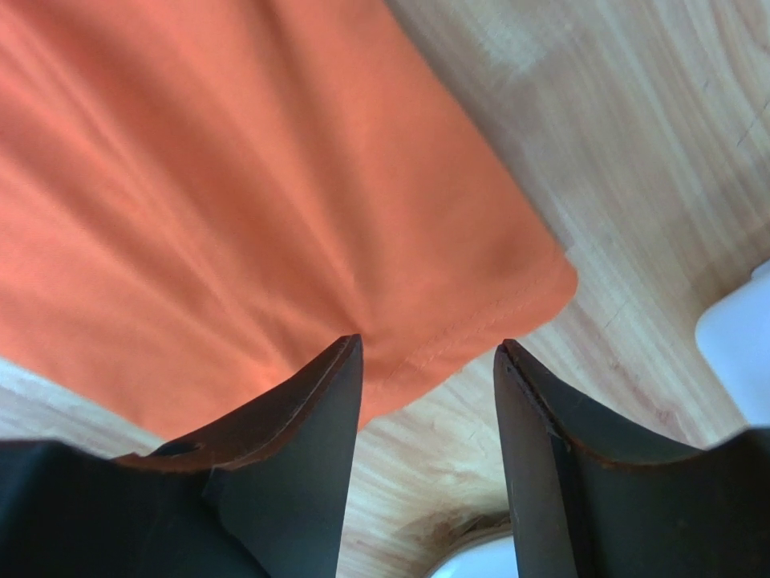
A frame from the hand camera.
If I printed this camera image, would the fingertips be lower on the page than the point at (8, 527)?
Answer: No.
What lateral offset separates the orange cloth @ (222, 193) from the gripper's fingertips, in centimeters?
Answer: 6.6cm to the left, more or less.
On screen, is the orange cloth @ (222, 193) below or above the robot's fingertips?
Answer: In the picture, the orange cloth @ (222, 193) is above the robot's fingertips.
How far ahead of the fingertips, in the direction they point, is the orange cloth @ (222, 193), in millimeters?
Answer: The orange cloth @ (222, 193): 48mm.
